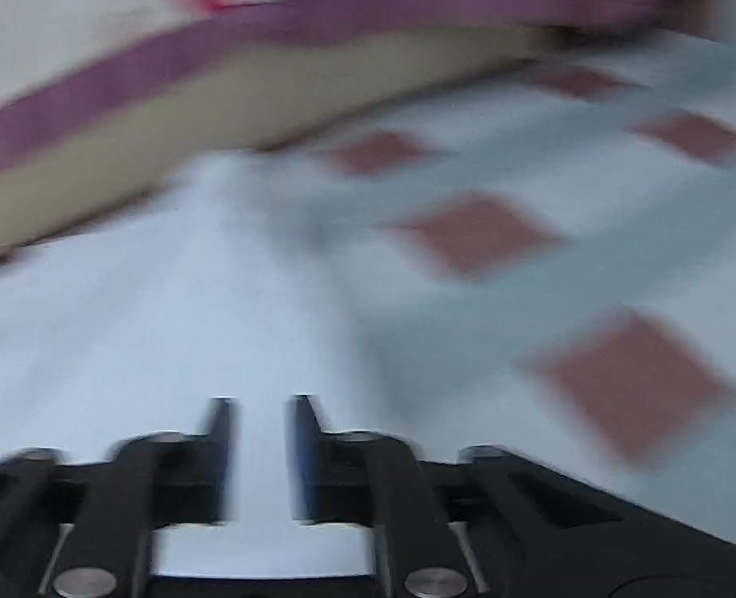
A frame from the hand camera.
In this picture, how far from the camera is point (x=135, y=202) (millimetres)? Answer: About 442 mm
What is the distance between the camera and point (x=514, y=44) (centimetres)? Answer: About 51.5 cm
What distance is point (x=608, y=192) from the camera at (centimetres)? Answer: About 32.3 cm
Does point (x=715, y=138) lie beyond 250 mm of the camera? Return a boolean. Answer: True
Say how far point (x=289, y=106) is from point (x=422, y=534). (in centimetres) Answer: About 43.8 cm
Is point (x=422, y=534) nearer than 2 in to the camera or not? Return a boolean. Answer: False
